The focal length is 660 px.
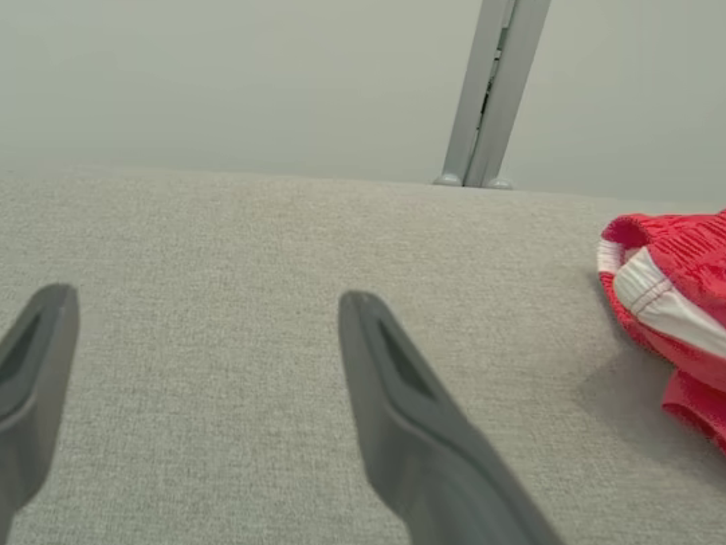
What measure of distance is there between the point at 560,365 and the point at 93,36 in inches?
26.43

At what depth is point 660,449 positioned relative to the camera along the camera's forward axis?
1.017 ft

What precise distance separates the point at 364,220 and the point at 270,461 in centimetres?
22.9

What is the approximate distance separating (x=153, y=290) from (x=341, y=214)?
0.162m

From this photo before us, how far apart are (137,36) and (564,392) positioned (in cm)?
66.1

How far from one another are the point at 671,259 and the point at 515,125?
636mm

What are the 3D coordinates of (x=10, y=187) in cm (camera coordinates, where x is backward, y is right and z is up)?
(-43.9, -25.6, 6.4)

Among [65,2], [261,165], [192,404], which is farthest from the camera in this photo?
[261,165]

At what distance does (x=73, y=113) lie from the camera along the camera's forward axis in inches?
31.22

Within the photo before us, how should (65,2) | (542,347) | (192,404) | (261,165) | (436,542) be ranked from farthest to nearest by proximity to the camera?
(261,165) → (65,2) → (542,347) → (192,404) → (436,542)

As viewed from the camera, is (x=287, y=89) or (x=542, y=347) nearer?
(x=542, y=347)

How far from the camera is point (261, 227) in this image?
0.422 meters

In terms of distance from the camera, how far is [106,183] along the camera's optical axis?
461 mm

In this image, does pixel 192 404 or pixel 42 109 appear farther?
pixel 42 109

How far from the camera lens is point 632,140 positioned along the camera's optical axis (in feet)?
3.086

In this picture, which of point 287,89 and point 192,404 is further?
point 287,89

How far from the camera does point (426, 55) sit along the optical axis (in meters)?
0.844

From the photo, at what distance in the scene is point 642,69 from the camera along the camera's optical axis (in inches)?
35.16

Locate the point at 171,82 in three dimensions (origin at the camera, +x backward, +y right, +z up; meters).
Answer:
(-0.799, -0.237, 0.242)

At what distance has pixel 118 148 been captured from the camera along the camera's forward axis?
0.825 metres

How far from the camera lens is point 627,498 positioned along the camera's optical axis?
0.283 m

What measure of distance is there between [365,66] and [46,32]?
397mm

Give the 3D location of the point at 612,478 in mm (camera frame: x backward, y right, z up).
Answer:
(-291, 96, -82)
